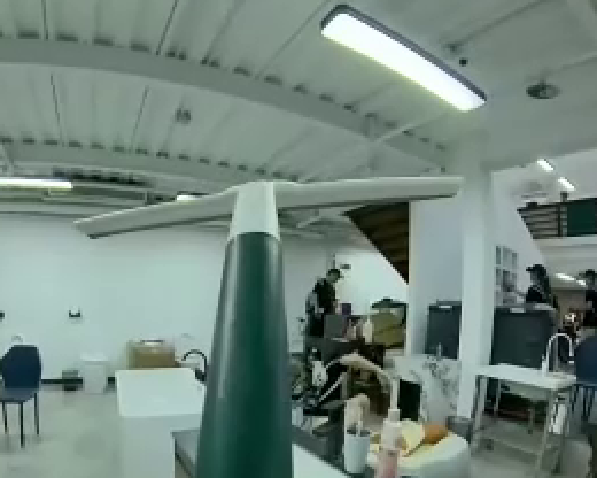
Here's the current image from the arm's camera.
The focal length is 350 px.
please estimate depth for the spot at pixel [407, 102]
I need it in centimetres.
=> Roughly 292.2 cm from the viewpoint.
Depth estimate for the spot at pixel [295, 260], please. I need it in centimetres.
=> Estimated at 579.9 cm.
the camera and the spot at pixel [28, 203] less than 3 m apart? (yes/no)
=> no
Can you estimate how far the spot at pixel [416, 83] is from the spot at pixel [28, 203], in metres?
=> My estimate is 4.671 m.
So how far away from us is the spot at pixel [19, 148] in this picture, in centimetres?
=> It's roughly 300.3 cm from the lens.
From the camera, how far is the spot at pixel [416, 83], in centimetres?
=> Approximately 265.5 cm.
